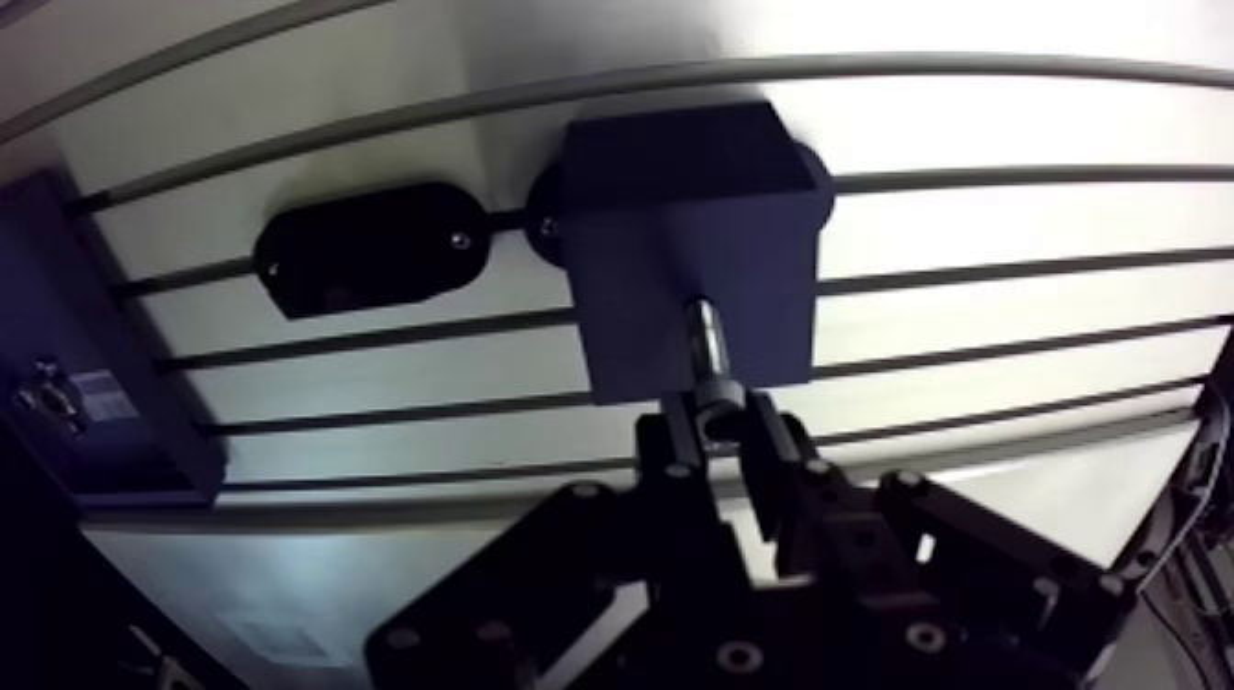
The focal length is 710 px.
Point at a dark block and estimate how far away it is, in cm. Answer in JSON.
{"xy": [671, 221], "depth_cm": 19.2}
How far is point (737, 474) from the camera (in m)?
0.372
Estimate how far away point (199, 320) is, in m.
0.305
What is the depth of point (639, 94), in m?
0.239
